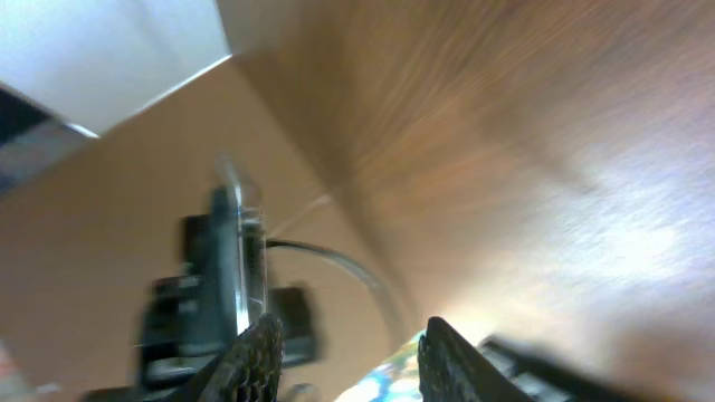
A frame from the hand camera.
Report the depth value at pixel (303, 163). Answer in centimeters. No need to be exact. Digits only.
89
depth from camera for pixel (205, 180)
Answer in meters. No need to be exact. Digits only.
0.85
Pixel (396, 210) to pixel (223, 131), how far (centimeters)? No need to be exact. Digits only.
53
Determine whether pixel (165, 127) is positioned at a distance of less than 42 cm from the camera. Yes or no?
No
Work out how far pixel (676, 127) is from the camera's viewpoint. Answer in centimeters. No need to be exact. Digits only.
15
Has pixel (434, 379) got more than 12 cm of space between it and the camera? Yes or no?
No
